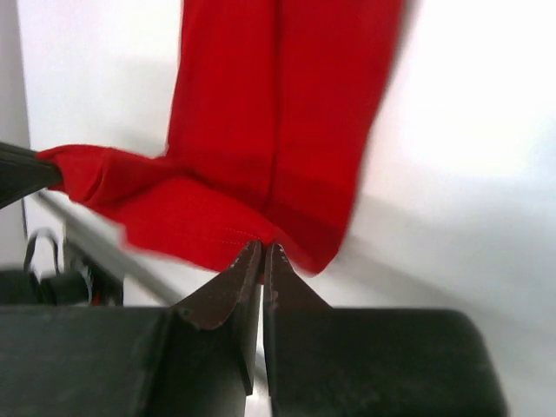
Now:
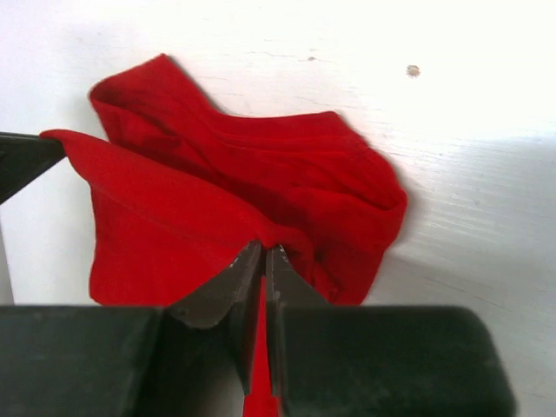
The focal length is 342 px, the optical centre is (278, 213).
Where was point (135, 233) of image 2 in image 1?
out of view
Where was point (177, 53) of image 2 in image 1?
out of view
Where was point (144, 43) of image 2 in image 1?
out of view
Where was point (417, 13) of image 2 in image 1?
out of view
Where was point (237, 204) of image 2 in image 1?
moved
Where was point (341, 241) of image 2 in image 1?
out of view
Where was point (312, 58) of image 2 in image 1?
out of view
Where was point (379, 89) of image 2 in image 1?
out of view
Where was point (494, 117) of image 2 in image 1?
out of view
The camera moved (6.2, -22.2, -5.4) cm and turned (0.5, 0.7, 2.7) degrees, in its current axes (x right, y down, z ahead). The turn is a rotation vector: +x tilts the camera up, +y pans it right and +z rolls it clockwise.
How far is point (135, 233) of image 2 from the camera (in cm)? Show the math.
In image 1: out of view, so can't triangulate
Depth ≈ 27.4 cm
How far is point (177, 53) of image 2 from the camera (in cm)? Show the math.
In image 1: out of view, so can't triangulate
Depth ≈ 24.9 cm
